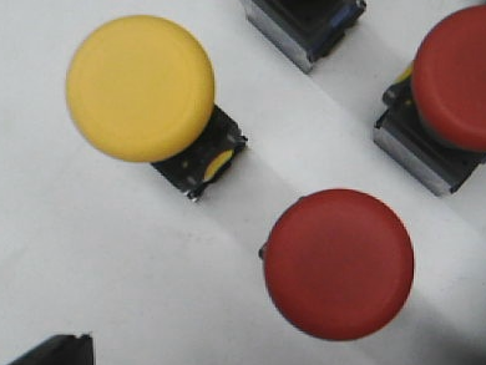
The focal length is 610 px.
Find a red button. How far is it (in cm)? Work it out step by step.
Location: (337, 252)
Edge pixels: (338, 189), (338, 339)
Apparent size = 339 - 189 = 150 px
True size ≈ 3.8 cm
Distance from the camera = focal length * true size / apparent size = 610 * 3.8 / 150 = 15.5 cm
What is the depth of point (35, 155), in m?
0.23
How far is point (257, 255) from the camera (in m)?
0.23
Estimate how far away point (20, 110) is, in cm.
23.3
